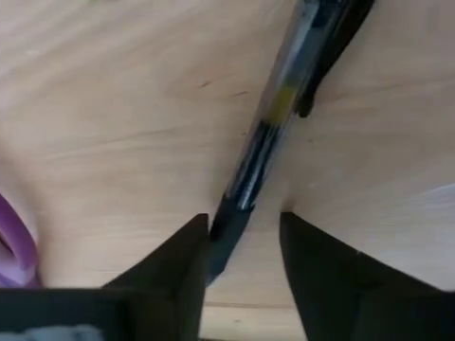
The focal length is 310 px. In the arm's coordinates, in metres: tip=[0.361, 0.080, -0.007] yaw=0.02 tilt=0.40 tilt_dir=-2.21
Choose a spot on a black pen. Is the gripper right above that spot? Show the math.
Black pen: pixel (275, 113)
Spot straight below the gripper: (244, 224)
Gap right in the picture ≈ 0.006 m
Gap up in the picture ≈ 0.045 m
Picture right, in the arm's axes = (cos(yaw), sin(yaw)) = (cos(0.02), sin(0.02)) = (1.000, 0.020)
Picture up, in the arm's axes = (-sin(yaw), cos(yaw)) = (-0.020, 1.000)
Move = gap right × picture right + gap up × picture up = 0.006 × (1.000, 0.020) + 0.045 × (-0.020, 1.000) = (0.005, 0.045) m
Goal = tip + move = (0.361, 0.080) + (0.005, 0.045) = (0.366, 0.125) m
Length of the move = √(0.005² + 0.045²) = 0.045 m
Lined up (within 0.02 m)? 0.045 ≥ 0.02, so no
